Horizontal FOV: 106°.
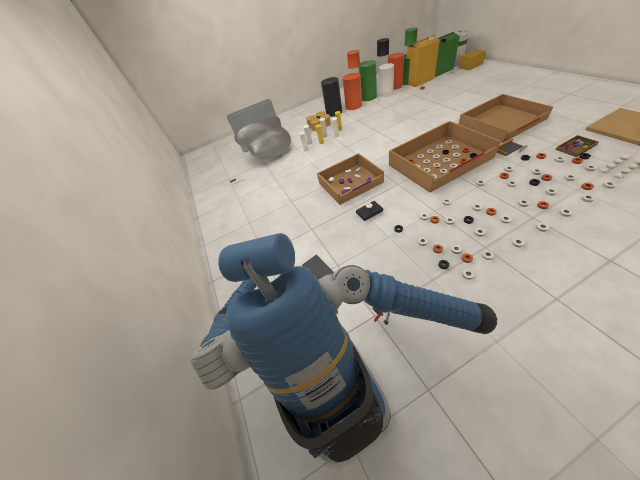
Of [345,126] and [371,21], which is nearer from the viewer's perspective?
[345,126]

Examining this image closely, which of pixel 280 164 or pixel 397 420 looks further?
pixel 280 164

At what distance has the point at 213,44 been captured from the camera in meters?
3.26

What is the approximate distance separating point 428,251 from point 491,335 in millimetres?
683

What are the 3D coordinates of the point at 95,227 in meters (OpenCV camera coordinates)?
(-1.037, -0.058, 1.119)

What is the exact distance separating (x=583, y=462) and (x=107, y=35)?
17.131 ft

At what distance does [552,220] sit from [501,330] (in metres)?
1.06

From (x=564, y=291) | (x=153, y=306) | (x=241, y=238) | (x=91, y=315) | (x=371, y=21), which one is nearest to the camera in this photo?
(x=91, y=315)

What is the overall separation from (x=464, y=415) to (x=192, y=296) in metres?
1.79

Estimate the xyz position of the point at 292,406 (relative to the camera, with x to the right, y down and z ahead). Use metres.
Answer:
(-0.090, 0.544, 0.791)

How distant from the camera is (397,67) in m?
3.69

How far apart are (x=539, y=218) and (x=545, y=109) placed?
5.320 feet

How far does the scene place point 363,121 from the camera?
3453mm

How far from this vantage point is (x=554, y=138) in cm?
244.5

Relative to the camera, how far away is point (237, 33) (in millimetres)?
3298

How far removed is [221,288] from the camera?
206.8 centimetres

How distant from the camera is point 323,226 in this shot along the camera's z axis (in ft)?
7.54

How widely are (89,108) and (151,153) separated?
0.85 meters

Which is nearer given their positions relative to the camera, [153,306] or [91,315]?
[91,315]

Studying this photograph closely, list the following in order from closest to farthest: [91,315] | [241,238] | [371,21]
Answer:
[91,315], [241,238], [371,21]

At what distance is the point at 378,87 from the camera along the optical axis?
4.11 meters

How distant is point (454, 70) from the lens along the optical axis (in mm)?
3944

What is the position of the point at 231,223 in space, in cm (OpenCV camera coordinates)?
(-94.7, -17.7, 259.0)
